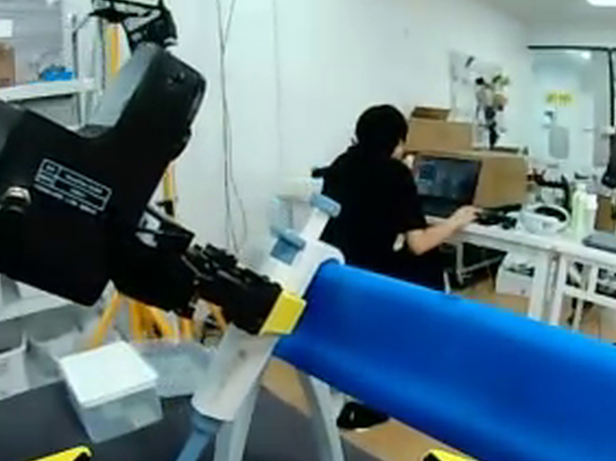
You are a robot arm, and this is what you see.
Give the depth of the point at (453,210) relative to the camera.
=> Estimated at 1.96m.
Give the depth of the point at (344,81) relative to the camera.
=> Estimated at 3.20m.
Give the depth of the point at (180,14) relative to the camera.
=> Estimated at 2.32m.
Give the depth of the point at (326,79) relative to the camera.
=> Estimated at 3.09m.
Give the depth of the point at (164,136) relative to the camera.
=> Estimated at 0.18m.
